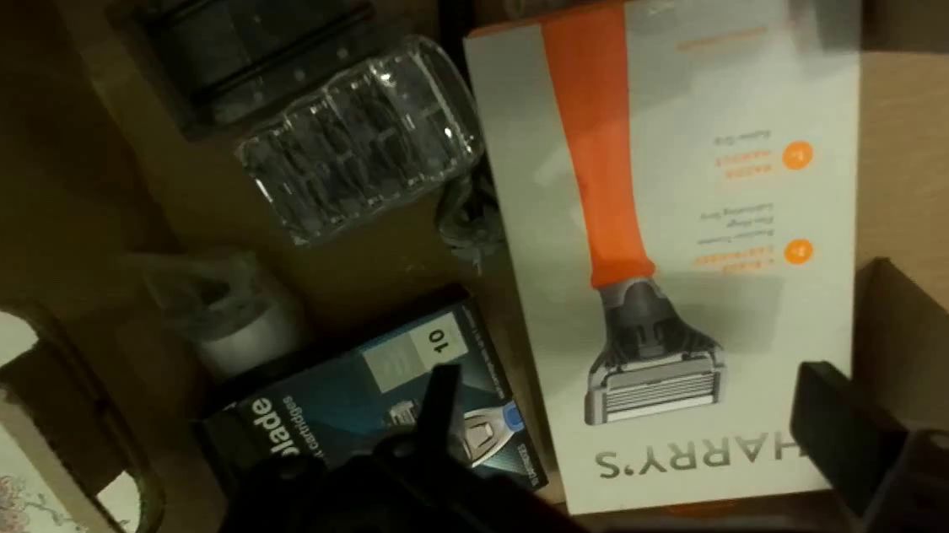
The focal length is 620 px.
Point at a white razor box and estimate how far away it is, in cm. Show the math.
Position in the image: (690, 193)
Edges: (513, 266), (855, 232)
Span in the image = √((855 - 513)² + (266 - 232)²) = 344 px
Physical span ≈ 11.2 cm
Distance = focal length × physical span / span in the image = 620 × 11.2 / 344 = 20.2 cm
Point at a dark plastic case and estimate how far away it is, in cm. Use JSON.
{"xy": [259, 59], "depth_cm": 20.7}
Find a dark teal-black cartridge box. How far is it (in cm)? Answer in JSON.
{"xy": [393, 363], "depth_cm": 23.5}
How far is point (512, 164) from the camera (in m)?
0.200
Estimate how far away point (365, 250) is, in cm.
24.8
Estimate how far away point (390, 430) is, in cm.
24.1
